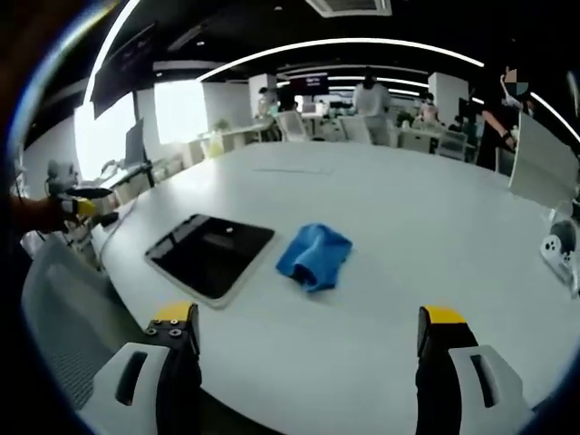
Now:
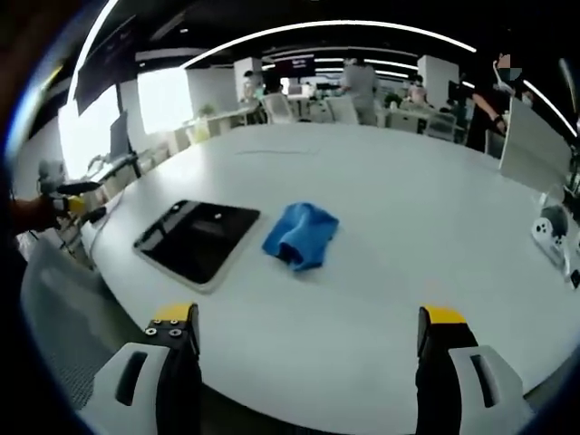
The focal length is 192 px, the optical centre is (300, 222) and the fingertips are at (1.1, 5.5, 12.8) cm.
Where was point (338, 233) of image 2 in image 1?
[351, 255]
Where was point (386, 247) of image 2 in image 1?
[398, 269]
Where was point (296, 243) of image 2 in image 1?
[311, 264]
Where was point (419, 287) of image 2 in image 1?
[426, 302]
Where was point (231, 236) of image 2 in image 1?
[243, 251]
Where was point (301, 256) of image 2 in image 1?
[315, 277]
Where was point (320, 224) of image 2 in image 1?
[334, 245]
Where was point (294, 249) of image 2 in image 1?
[308, 270]
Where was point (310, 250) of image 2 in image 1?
[324, 272]
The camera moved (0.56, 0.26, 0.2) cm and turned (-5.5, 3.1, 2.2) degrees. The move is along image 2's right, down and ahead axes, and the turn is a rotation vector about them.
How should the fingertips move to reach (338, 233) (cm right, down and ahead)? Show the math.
Match in image 1: (351, 255)
Lens distortion: small
With the camera's turn undone = (351, 255) rotated by (5.5, -3.1, -2.2) degrees = (340, 234)
Disparity in x = 340 - 338 = 2 px, too small to triangulate
Depth: about 26.7 cm
Right of the camera = (x - centre x) * depth / focal length = (338 - 300) * 26.7 / 192 = 5.3 cm
Down from the camera = (y - centre y) * depth / focal length = (233 - 222) * 26.7 / 192 = 1.5 cm
Offset = (right, down, depth) - fingertips = (5.3, 1.5, 26.7) - (1.1, 5.5, 12.8) = (4.2, -4.0, 13.9) cm
Is that point where the fingertips would close? no
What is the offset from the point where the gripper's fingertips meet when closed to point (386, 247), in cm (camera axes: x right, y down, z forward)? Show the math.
Match in image 1: (398, 269)
Lens distortion: too large to triangulate
Depth: about 23.7 cm
Right of the camera: about 11.5 cm
Down from the camera: about 3.4 cm
Offset = (right, down, depth) - fingertips = (11.5, 3.4, 23.7) - (1.1, 5.5, 12.8) = (10.4, -2.1, 10.9) cm
Is that point where the fingertips would close? no
